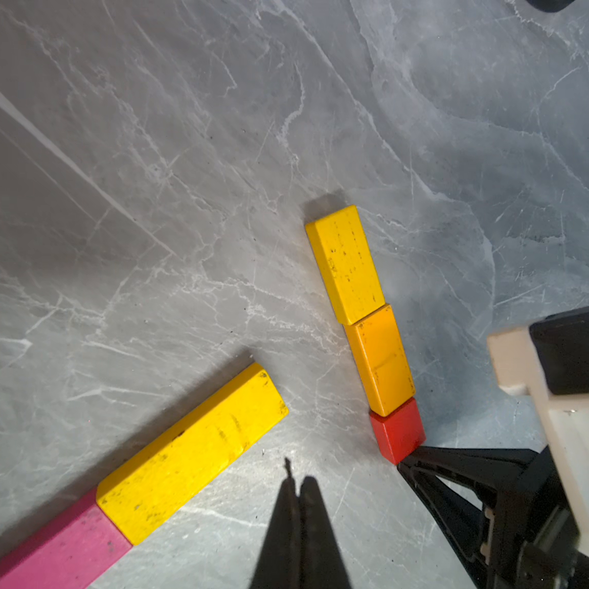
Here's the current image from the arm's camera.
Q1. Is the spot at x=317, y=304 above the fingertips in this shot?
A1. Yes.

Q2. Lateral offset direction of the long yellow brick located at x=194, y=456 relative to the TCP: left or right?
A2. Going by the photo, left.

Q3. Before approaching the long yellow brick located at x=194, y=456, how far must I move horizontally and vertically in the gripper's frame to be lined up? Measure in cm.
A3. It's 5.2 centimetres left and 5.0 centimetres down in the gripper's frame.

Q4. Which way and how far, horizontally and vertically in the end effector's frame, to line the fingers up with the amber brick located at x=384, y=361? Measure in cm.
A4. To center the amber brick located at x=384, y=361 on the tool axis, the gripper moves 5.1 centimetres right and 3.8 centimetres down.

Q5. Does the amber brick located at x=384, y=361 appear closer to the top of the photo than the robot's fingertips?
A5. Yes.

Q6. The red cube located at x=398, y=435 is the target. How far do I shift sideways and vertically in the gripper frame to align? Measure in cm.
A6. Aligning the claw with the red cube located at x=398, y=435 in the end effector's frame takes 6.3 centimetres right and 8.5 centimetres down.

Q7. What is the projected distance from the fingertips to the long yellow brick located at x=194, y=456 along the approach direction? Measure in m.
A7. Approximately 0.055 metres.

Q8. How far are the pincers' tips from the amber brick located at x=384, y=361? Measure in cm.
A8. 12.8 centimetres, roughly.

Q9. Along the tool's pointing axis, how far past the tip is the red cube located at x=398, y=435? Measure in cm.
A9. Still 10.1 centimetres.

